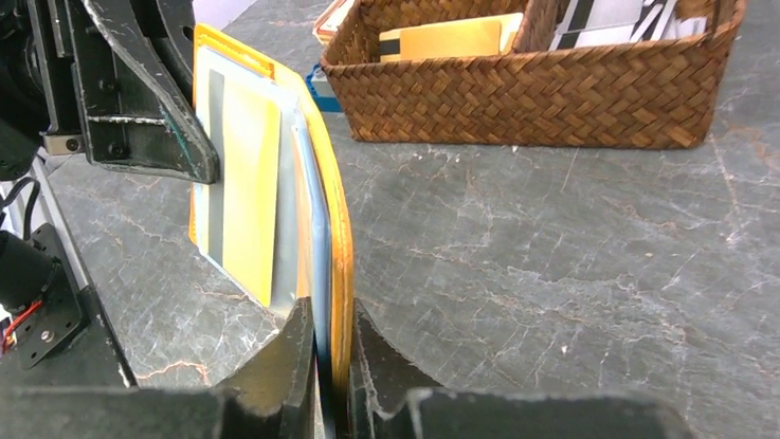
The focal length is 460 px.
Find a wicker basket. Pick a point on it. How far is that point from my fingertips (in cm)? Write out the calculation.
Where the fingertips would meet: pixel (332, 307), depth ≈ 15.0 cm
Wicker basket: pixel (624, 95), depth ≈ 27.0 cm
Ahead = object depth − fingertip depth = 27.0 − 15.0 = 12.0 cm
Right of the fingertips ≈ 17.3 cm
Down from the fingertips ≈ -11.2 cm
Distance = √(ahead² + right² + down²) = √(12.0² + 17.3² + (-11.2)²) = 23.8 cm
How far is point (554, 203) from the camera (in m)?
0.301
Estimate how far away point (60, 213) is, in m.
0.557
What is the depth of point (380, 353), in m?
0.096
